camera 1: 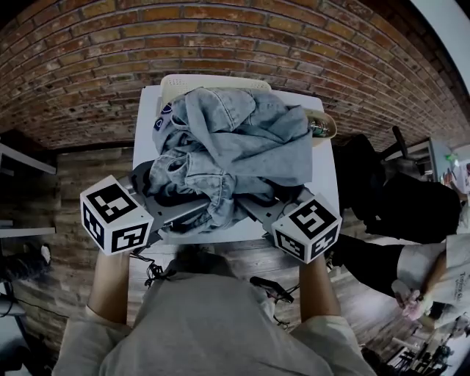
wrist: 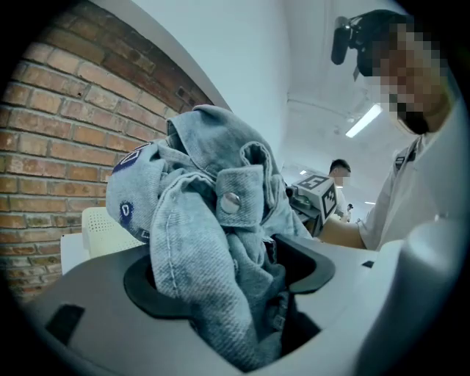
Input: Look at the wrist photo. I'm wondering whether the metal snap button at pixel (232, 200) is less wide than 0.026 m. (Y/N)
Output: Y
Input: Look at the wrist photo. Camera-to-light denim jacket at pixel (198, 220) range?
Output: 0.071 m
